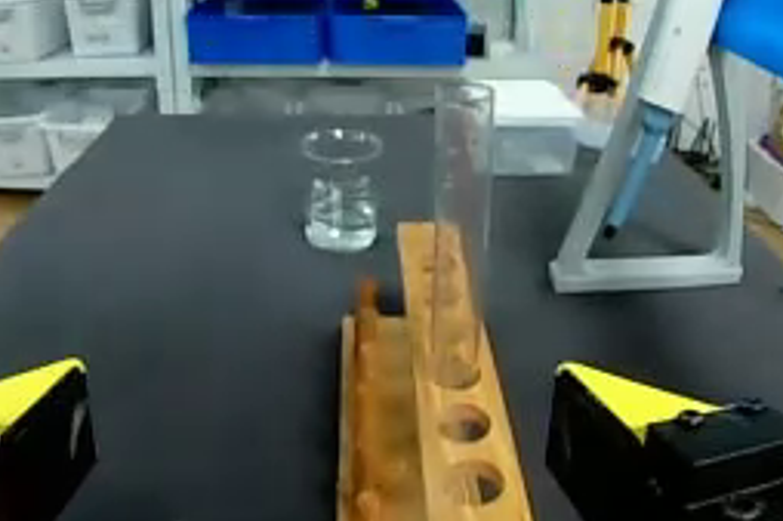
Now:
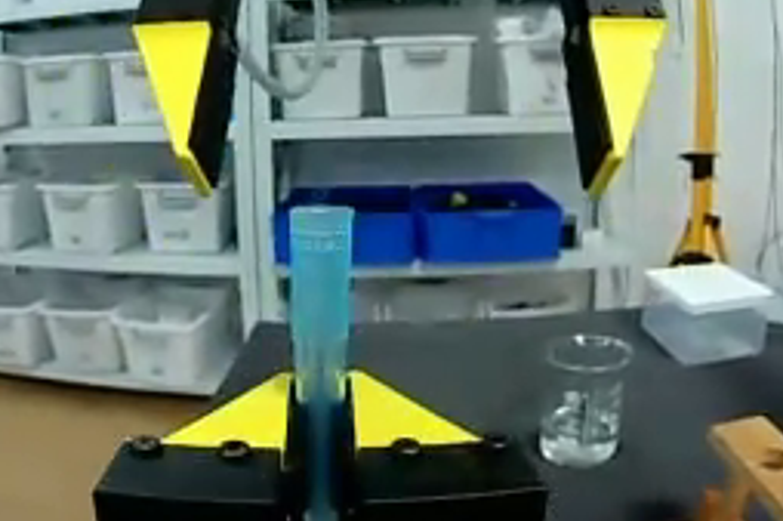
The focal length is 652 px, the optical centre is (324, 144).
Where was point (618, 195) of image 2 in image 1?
[534, 10]
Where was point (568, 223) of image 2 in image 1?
[476, 33]
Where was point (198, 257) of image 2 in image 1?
[119, 59]
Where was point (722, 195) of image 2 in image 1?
[645, 22]
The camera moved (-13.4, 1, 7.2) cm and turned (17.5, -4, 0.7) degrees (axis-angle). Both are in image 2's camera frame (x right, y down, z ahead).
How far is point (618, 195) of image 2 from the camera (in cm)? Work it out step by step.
Match in image 1: (534, 10)
Lens distortion: too large to triangulate
Depth ≈ 211.4 cm
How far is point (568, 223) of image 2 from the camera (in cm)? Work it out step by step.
Match in image 1: (476, 33)
Lens distortion: too large to triangulate
Depth ≈ 192.4 cm
